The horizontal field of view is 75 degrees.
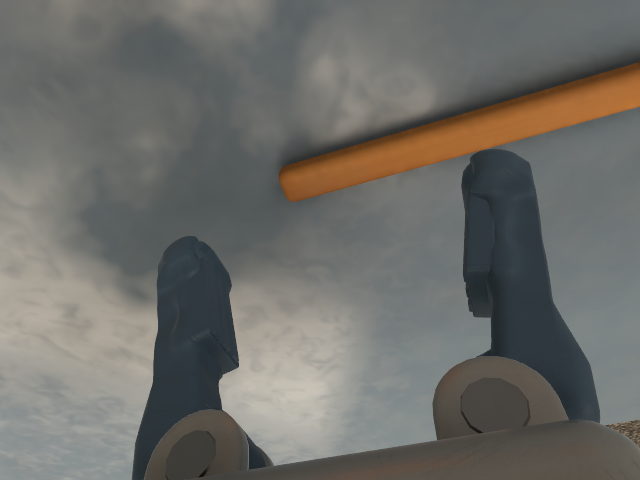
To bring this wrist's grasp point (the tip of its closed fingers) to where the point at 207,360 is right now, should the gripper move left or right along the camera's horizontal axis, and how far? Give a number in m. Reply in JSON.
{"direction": "left", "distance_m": 0.031}

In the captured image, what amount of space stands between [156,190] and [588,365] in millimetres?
353

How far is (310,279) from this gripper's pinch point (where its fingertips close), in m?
0.312

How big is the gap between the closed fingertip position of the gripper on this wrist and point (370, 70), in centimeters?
21.8

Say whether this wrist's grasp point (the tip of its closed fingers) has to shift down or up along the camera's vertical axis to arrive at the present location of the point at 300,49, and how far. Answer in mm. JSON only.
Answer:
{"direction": "up", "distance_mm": 130}

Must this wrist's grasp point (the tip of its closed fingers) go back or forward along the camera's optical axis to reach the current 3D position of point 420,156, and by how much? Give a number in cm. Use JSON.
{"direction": "forward", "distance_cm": 19.9}

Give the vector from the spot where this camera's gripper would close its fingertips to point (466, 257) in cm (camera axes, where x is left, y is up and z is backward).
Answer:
(-2.6, -0.8, 3.8)

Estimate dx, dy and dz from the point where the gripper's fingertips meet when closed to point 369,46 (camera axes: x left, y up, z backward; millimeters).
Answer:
(-30, 132, -169)

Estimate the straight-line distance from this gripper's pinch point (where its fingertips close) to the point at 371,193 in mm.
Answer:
251

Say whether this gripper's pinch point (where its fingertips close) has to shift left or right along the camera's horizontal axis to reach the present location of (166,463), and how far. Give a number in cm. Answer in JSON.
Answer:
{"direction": "left", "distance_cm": 3.1}

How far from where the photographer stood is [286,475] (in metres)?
0.048

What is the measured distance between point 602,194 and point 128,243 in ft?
1.450

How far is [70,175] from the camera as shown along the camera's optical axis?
0.348 meters

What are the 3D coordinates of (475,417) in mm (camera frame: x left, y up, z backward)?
(-22, -26, -60)

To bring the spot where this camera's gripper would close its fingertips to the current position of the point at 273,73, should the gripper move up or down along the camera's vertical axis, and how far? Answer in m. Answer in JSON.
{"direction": "up", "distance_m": 0.117}

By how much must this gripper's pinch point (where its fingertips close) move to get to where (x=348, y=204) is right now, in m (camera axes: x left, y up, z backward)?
(-0.021, 0.027, -0.252)

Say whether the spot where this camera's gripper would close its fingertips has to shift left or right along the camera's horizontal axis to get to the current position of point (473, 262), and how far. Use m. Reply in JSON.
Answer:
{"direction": "right", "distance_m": 0.027}

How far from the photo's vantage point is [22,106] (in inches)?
12.22

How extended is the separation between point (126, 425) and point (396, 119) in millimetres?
571

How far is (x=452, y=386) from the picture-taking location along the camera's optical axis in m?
0.065
